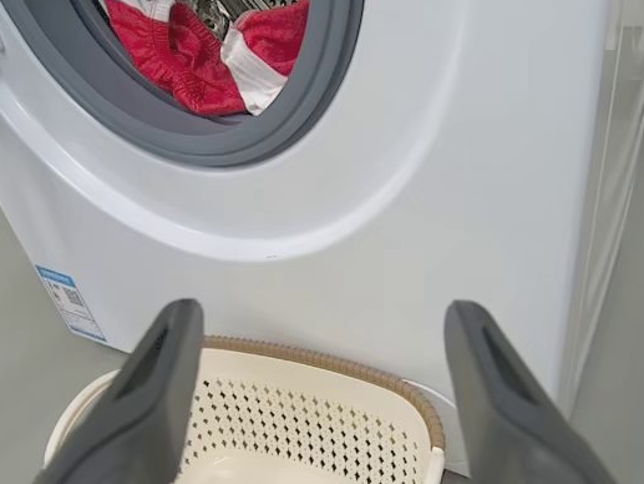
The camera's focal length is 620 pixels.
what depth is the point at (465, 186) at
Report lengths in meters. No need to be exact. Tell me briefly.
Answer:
I'd say 0.36 m.
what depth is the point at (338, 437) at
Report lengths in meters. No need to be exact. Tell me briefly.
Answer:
I'd say 0.54 m.
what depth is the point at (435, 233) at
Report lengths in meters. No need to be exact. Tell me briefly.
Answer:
I'd say 0.39 m.
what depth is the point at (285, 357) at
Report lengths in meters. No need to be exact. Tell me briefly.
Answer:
I'd say 0.54 m.
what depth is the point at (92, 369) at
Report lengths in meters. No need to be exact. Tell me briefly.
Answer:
I'd say 0.74 m.
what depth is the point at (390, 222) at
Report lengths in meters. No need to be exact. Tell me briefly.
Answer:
I'd say 0.40 m.
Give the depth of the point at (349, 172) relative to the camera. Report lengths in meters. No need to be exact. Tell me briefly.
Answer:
Somewhere near 0.41 m.
